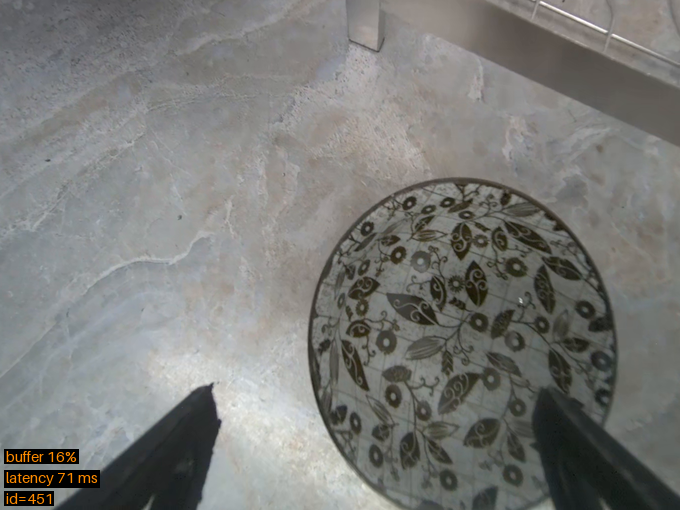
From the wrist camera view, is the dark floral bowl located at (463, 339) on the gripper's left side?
nope
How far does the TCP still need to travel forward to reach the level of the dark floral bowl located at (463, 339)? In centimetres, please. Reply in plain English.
About 6.7 cm along the axis.
